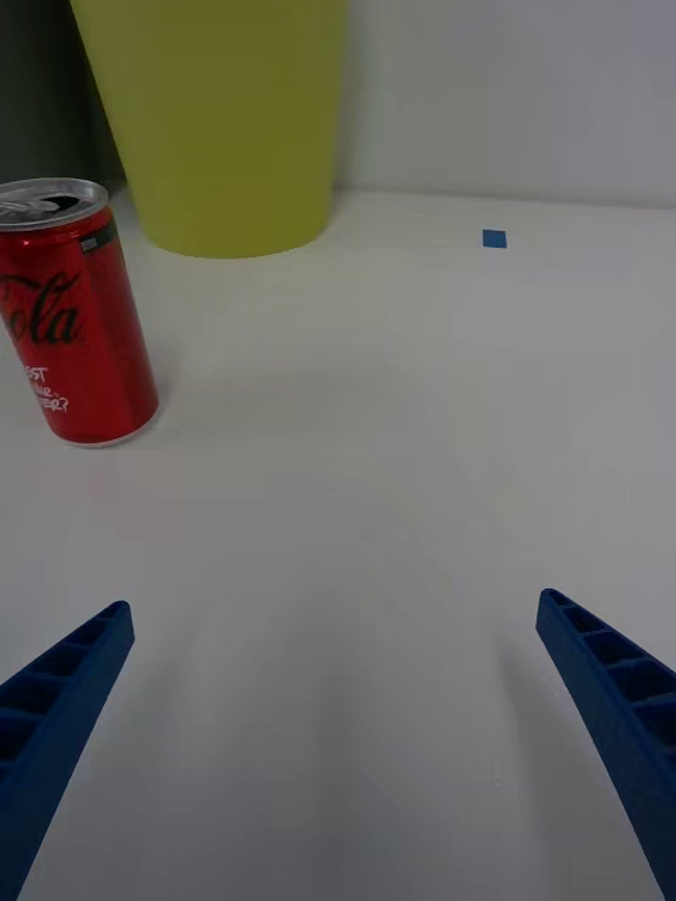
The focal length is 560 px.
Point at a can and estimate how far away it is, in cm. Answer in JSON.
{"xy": [66, 296], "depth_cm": 20.4}
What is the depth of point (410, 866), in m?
0.14
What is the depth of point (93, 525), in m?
0.22
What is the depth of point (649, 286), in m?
0.40
